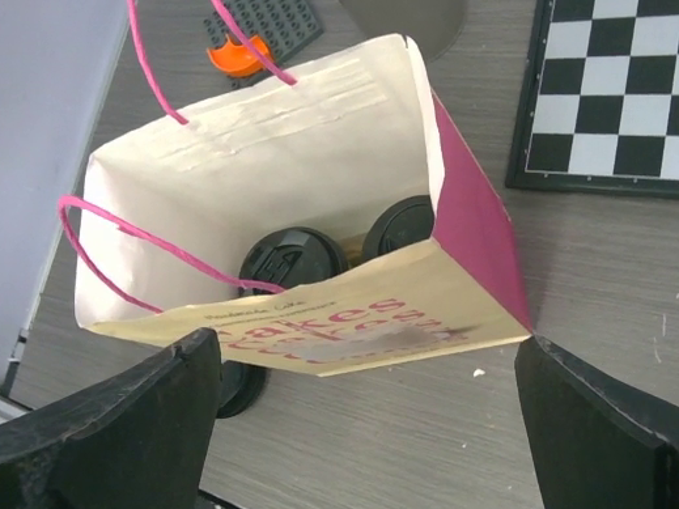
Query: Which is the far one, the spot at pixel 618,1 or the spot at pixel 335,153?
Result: Between the spot at pixel 618,1 and the spot at pixel 335,153, the one lying at greater depth is the spot at pixel 618,1.
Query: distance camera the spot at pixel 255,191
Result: From the viewpoint of this photo, the spot at pixel 255,191 is 16.5 inches away.
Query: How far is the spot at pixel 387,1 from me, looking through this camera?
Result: The distance from the camera to the spot at pixel 387,1 comes out to 19.6 inches.
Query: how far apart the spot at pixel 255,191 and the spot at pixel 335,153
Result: Measured in 3D, the distance from the spot at pixel 255,191 to the spot at pixel 335,153 is 2.9 inches.
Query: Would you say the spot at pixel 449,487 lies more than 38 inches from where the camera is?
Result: no
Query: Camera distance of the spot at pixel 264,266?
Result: Measured from the camera, the spot at pixel 264,266 is 17.4 inches away.
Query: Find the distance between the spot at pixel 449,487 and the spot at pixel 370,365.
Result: The straight-line distance between the spot at pixel 449,487 and the spot at pixel 370,365 is 5.0 inches.
